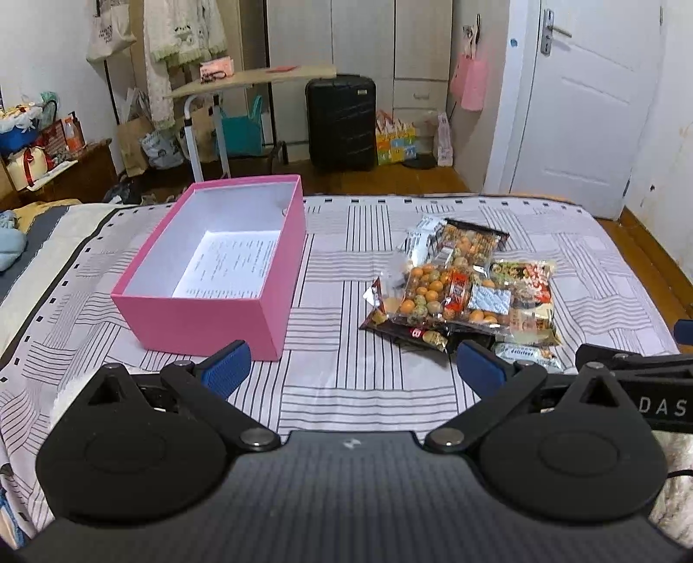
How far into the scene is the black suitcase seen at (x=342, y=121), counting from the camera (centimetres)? approximately 155.9 centimetres
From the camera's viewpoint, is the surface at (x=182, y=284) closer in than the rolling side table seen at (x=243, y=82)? yes
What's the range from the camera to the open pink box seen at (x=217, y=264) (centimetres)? approximately 51.4 centimetres
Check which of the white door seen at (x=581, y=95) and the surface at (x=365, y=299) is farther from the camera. the white door seen at (x=581, y=95)
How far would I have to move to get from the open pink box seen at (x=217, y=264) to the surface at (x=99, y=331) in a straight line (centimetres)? approximately 23.5 centimetres
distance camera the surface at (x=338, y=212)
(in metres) approximately 0.633 metres
